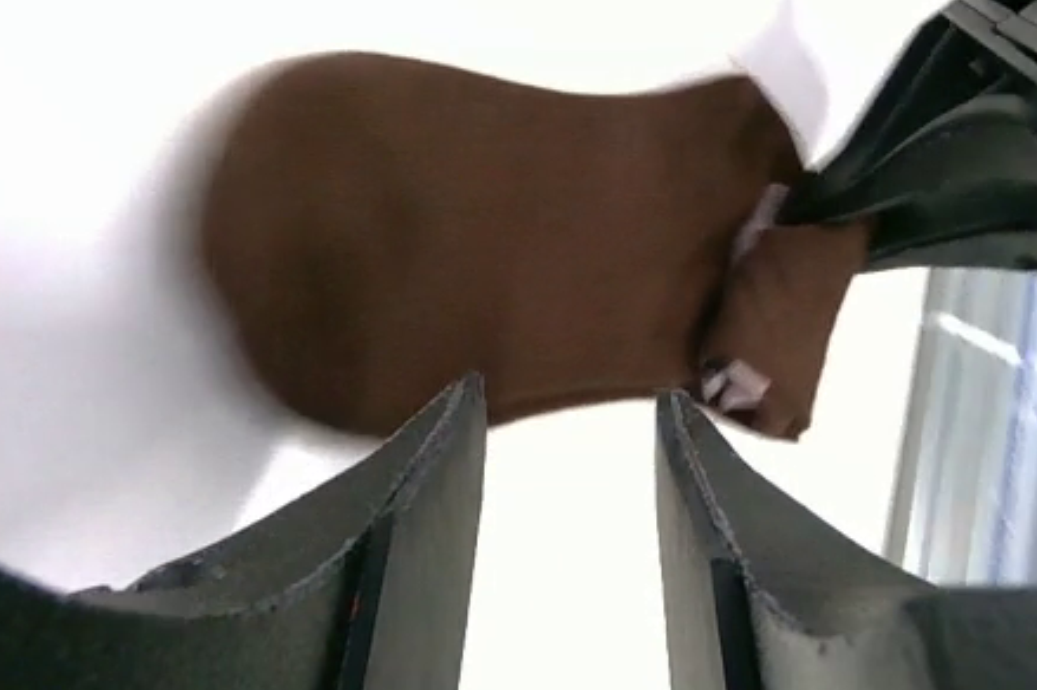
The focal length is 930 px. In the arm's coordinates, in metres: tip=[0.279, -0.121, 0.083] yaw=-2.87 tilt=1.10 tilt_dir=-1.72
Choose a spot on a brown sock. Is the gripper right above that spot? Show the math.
Brown sock: pixel (473, 265)
Going straight down, the gripper lands at: (380, 393)
Error right in the image ≈ 0.022 m
Error up in the image ≈ 0.030 m
Image right, in the arm's axes = (cos(yaw), sin(yaw)) = (cos(-2.87), sin(-2.87)) = (-0.963, -0.268)
Image up, in the arm's axes = (-sin(yaw), cos(yaw)) = (0.268, -0.963)
Move = error right × image right + error up × image up = 0.022 × (-0.963, -0.268) + 0.030 × (0.268, -0.963) = (-0.013, -0.035) m
New position = tip + move = (0.279, -0.121) + (-0.013, -0.035) = (0.266, -0.156) m
Length of the move = √((-0.013)² + (-0.035)²) = 0.037 m
Lined up (within 0.02 m)? 0.037 ≥ 0.02, so no
